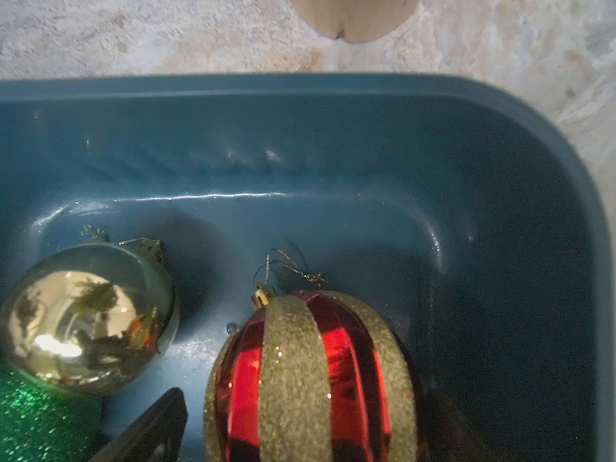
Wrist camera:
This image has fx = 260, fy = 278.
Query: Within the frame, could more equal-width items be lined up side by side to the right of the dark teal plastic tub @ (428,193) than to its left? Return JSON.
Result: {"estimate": "no"}
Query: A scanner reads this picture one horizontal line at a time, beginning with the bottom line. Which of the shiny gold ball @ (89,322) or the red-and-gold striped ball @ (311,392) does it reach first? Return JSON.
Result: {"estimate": "the red-and-gold striped ball"}
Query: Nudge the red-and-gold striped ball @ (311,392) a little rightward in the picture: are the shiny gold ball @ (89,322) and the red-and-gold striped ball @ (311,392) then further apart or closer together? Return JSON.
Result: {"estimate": "further apart"}
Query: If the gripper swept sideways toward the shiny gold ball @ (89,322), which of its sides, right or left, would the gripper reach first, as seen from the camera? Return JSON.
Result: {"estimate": "right"}
